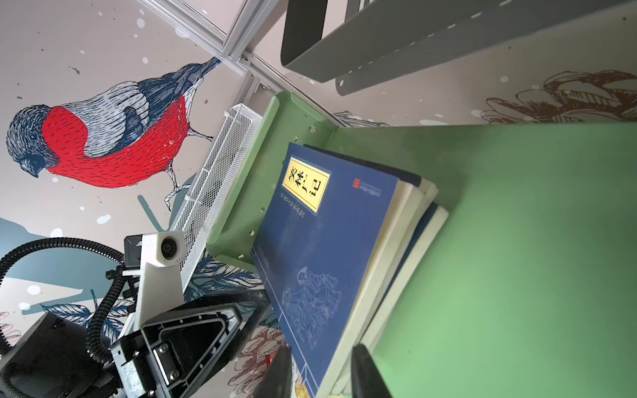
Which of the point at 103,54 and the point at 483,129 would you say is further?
the point at 103,54

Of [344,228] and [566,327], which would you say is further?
[344,228]

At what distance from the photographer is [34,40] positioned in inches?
17.78

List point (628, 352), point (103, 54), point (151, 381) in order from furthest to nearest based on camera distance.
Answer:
1. point (103, 54)
2. point (151, 381)
3. point (628, 352)

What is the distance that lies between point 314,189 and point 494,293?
5.37 inches

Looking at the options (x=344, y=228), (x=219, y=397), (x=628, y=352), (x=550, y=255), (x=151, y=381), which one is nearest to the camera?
(x=628, y=352)

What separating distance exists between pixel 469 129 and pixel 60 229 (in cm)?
68.2

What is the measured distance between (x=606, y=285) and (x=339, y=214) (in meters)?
0.127

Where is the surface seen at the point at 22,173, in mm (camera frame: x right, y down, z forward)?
(-520, -41, 468)

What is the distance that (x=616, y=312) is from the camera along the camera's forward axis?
0.316ft

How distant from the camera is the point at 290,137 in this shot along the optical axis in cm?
31.8

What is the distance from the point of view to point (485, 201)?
0.151 meters

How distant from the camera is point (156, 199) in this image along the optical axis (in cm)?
56.9

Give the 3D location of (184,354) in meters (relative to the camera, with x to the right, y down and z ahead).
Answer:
(-0.106, 0.116, 0.207)

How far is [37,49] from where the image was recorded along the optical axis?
45.5 cm

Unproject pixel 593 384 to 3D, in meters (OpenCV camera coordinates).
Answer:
(0.101, 0.064, 0.094)

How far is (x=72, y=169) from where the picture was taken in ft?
1.635

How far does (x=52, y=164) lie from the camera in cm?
48.4

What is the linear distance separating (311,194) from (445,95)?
1.115 feet

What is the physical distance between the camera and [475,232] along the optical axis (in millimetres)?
149

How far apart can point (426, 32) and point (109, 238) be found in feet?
2.125

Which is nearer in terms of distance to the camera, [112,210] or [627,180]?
[627,180]

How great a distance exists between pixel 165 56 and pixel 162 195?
0.263 meters
